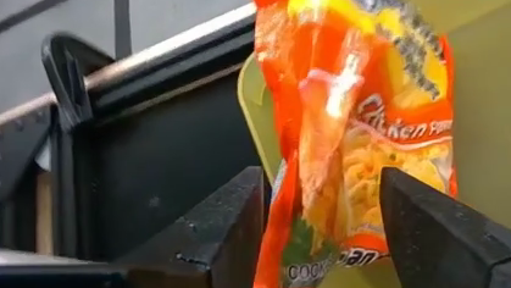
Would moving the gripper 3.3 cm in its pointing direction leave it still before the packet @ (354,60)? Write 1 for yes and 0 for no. 0
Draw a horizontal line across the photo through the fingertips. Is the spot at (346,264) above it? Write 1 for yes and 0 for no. 0.
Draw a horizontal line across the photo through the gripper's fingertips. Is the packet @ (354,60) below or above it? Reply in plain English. In the photo, the packet @ (354,60) is above the gripper's fingertips.
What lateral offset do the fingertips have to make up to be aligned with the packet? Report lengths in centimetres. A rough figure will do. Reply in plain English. 1 cm to the right or so.
